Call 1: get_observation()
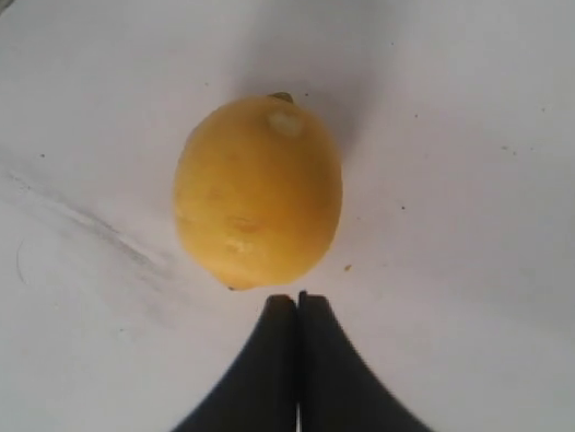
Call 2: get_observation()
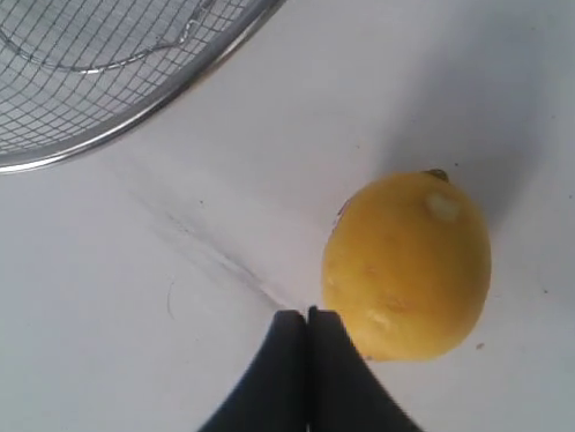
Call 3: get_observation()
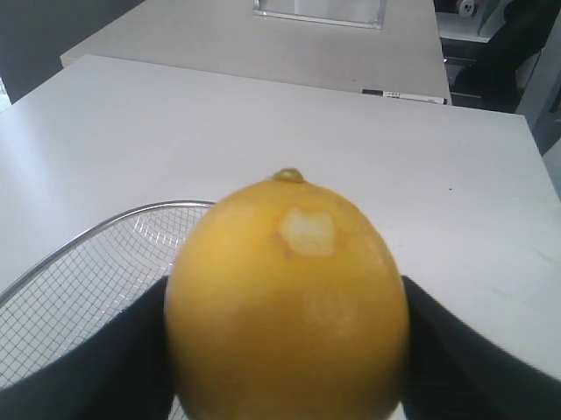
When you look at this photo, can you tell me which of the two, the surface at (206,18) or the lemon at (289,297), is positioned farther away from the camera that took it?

surface at (206,18)

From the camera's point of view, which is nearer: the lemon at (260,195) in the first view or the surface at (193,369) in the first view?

lemon at (260,195) in the first view

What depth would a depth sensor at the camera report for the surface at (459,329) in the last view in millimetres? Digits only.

87

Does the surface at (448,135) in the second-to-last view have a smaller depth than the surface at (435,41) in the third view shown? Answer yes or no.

yes

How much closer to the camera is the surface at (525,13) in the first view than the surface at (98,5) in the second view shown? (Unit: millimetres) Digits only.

33

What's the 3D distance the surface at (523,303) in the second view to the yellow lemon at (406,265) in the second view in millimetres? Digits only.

75

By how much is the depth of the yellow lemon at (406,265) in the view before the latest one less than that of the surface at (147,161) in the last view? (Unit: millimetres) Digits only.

396

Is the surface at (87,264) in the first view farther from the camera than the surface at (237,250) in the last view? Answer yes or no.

yes

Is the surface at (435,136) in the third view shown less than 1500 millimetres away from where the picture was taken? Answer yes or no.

yes

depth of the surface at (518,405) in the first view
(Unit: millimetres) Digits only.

211

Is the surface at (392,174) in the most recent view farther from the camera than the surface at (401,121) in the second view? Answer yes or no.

yes

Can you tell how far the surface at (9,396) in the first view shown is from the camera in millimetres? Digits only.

210

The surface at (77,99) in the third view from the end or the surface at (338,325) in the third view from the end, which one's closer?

surface at (338,325) in the third view from the end

